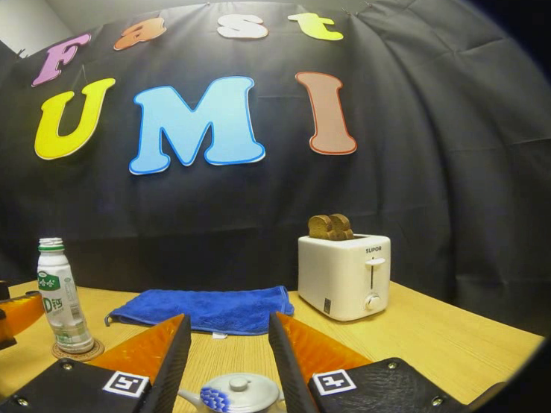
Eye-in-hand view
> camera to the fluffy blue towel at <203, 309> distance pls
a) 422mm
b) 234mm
a) 422mm
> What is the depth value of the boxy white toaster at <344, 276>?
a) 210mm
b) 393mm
b) 393mm
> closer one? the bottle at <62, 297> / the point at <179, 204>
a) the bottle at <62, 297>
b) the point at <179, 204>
a) the bottle at <62, 297>
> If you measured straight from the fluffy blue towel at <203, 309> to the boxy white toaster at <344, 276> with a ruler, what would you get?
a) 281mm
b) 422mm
a) 281mm
